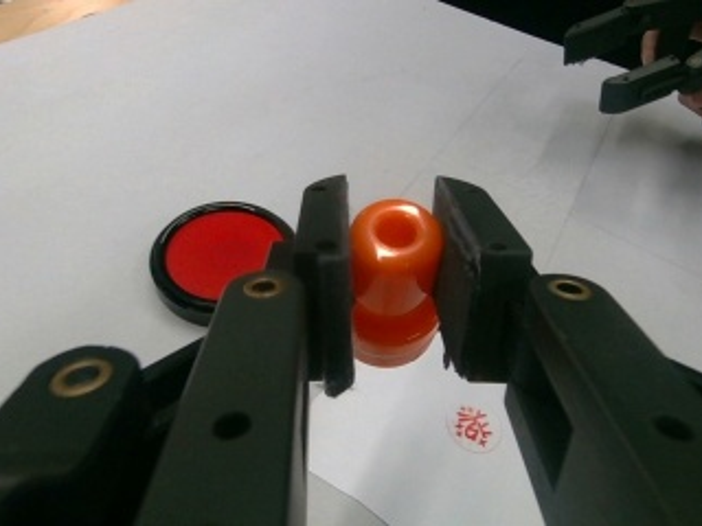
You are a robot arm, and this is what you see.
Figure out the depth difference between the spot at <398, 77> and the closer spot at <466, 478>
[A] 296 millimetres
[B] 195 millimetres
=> [B]
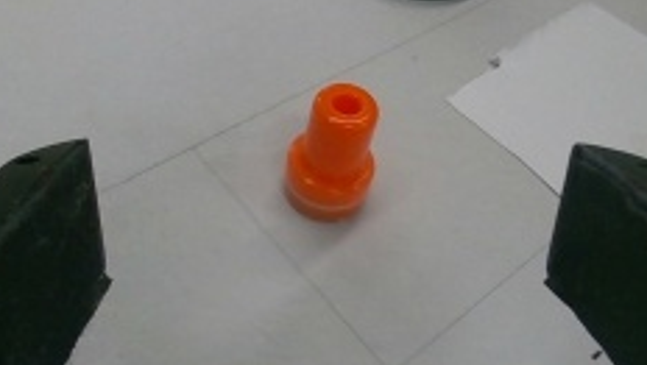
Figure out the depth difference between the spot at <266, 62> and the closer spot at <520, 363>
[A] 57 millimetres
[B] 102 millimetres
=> [A]
